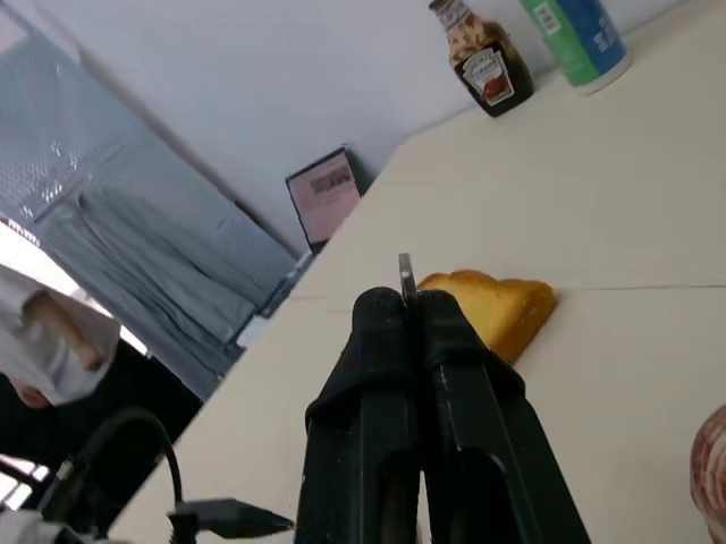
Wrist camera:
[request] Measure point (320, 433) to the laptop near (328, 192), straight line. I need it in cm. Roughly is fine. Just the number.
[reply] 103
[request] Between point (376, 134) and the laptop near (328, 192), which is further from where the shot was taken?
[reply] laptop near (328, 192)
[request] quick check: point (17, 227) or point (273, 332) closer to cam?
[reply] point (273, 332)
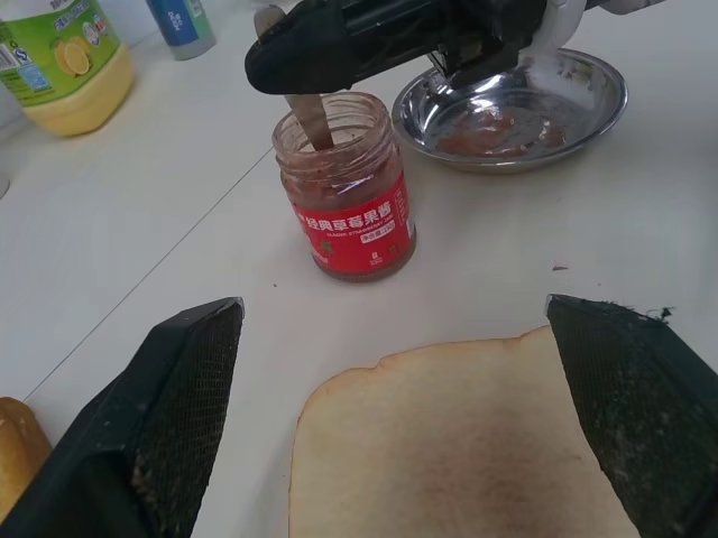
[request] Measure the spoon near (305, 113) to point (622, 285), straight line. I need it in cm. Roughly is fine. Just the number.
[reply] 16
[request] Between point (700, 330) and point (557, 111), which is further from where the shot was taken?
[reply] point (557, 111)
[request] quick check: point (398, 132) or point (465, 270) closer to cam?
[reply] point (465, 270)
